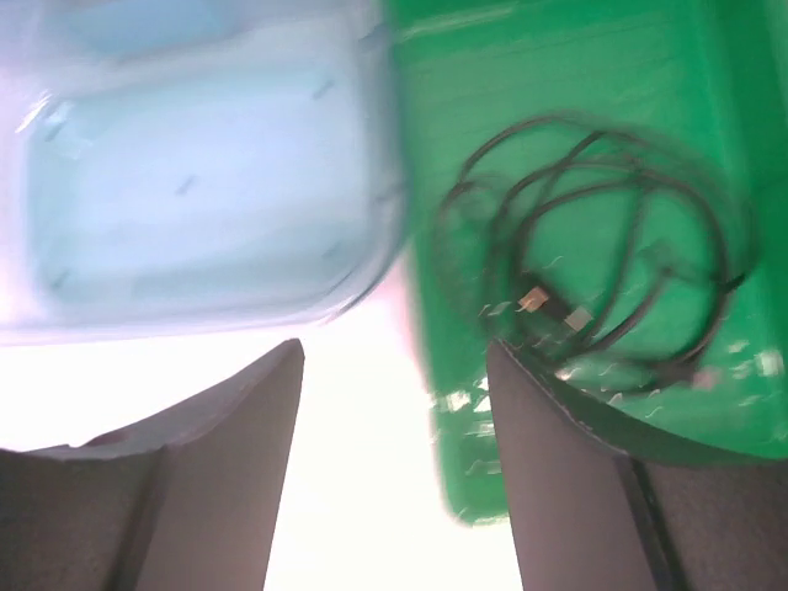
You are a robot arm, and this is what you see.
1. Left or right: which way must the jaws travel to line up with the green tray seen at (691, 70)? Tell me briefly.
For alignment with the green tray seen at (691, 70), the direction of travel is right.
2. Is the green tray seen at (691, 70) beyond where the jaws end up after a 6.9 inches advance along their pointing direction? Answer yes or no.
yes
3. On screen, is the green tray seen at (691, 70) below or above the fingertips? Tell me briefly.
The green tray seen at (691, 70) appears above the fingertips in the photo.
